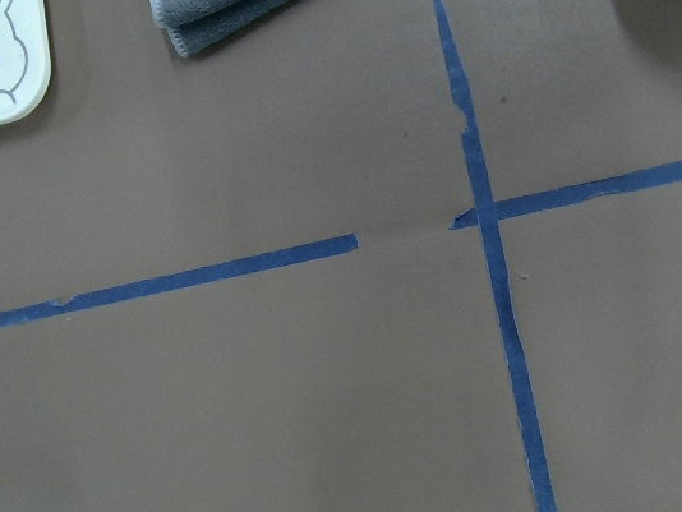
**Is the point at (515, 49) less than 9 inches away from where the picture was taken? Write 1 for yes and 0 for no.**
0

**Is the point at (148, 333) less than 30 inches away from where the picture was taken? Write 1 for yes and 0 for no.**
1

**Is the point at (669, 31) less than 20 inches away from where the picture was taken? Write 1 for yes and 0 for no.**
1

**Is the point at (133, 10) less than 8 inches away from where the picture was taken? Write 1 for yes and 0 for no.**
0

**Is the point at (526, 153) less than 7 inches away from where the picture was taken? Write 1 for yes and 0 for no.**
0

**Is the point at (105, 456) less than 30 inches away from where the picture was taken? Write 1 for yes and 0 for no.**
1

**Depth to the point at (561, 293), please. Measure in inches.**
12.0 inches

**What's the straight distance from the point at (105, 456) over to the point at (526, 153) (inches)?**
12.1 inches

